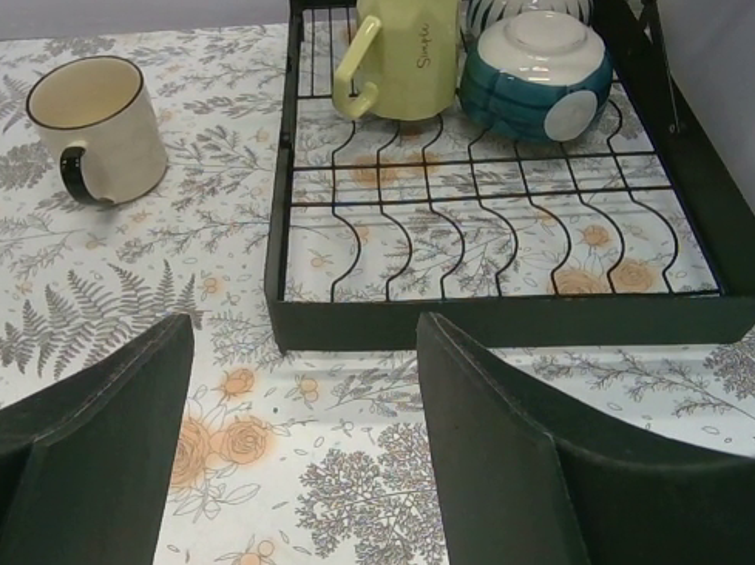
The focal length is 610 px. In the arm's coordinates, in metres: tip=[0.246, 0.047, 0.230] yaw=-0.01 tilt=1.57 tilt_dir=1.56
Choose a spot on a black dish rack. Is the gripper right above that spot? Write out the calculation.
Black dish rack: pixel (377, 186)
Spot straight below the gripper: (342, 555)
Error right in the picture ≈ 0.036 m
Error up in the picture ≈ 0.263 m
Picture right, in the arm's axes = (cos(yaw), sin(yaw)) = (cos(-0.01), sin(-0.01)) = (1.000, -0.010)
Picture up, in the arm's axes = (-sin(yaw), cos(yaw)) = (0.010, 1.000)
Move = error right × picture right + error up × picture up = 0.036 × (1.000, -0.010) + 0.263 × (0.010, 1.000) = (0.039, 0.263) m
Target = tip + move = (0.246, 0.047) + (0.039, 0.263) = (0.285, 0.310) m
Distance to move = √(0.039² + 0.263²) = 0.266 m
Lined up (within 0.02 m)? 0.266 ≥ 0.02, so no
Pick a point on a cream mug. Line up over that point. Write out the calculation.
Cream mug: pixel (88, 108)
Spot straight below the gripper: (342, 555)
Error right in the picture ≈ -0.188 m
Error up in the picture ≈ 0.316 m
Picture right, in the arm's axes = (cos(yaw), sin(yaw)) = (cos(-0.01), sin(-0.01)) = (1.000, -0.010)
Picture up, in the arm's axes = (-sin(yaw), cos(yaw)) = (0.010, 1.000)
Move = error right × picture right + error up × picture up = -0.188 × (1.000, -0.010) + 0.316 × (0.010, 1.000) = (-0.185, 0.318) m
Target = tip + move = (0.246, 0.047) + (-0.185, 0.318) = (0.061, 0.365) m
Distance to move = √((-0.185)² + 0.318²) = 0.368 m
Lined up to begin with (within 0.02 m)? 0.368 ≥ 0.02, so no
